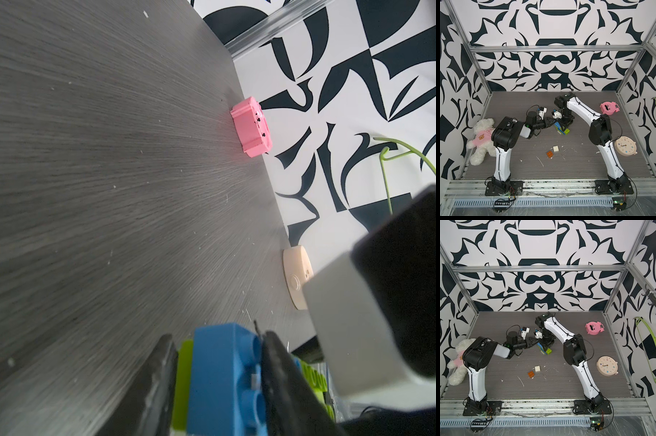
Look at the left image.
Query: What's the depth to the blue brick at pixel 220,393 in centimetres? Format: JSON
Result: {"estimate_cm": 7.3}
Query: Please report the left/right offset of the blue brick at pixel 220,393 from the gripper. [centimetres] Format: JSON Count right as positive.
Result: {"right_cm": 0.2}
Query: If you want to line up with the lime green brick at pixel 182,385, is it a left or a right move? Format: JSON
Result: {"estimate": "left"}
